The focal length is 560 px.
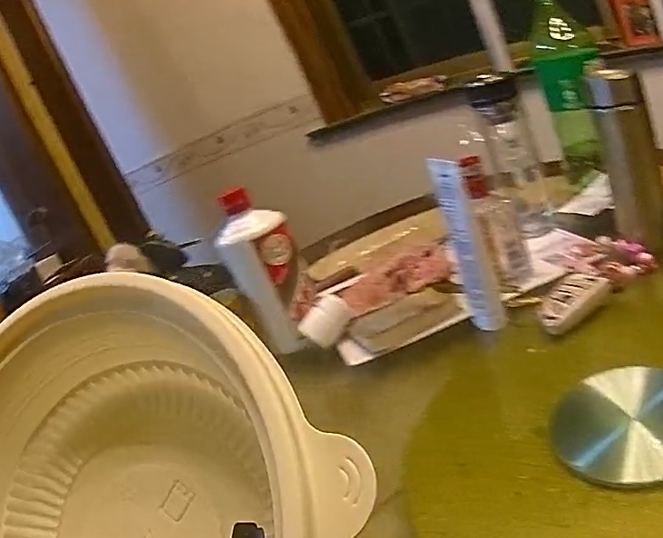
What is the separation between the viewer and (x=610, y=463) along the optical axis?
0.31 metres

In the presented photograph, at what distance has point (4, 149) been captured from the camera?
62.00 inches

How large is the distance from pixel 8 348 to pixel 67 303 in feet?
0.09

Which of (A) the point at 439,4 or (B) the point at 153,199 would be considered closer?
(A) the point at 439,4

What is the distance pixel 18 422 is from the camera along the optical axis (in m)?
0.16

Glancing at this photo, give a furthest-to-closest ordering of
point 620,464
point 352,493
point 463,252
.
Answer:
1. point 463,252
2. point 620,464
3. point 352,493

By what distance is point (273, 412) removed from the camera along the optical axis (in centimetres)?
10.9

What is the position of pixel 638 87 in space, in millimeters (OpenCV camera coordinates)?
(310, -201, 490)

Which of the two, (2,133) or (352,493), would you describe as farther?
(2,133)

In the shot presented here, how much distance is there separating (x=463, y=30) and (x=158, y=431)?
1823mm

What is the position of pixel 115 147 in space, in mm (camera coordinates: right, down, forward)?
(-818, -507, 2042)

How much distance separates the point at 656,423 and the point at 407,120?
149.7 centimetres

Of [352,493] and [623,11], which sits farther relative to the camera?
[623,11]

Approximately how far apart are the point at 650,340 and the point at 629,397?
0.08m

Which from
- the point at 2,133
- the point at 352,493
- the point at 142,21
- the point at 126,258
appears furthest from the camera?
the point at 142,21

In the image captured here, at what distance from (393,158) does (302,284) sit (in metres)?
1.25

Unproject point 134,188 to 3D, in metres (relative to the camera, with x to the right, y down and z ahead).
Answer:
(-0.758, -0.339, 2.098)

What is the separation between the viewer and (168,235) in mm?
2144

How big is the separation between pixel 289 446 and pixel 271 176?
1867 mm

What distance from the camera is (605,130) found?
522 mm

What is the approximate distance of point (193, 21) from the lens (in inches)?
68.90

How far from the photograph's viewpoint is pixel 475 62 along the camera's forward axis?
1.66 m

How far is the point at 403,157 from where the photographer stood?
1.76 meters
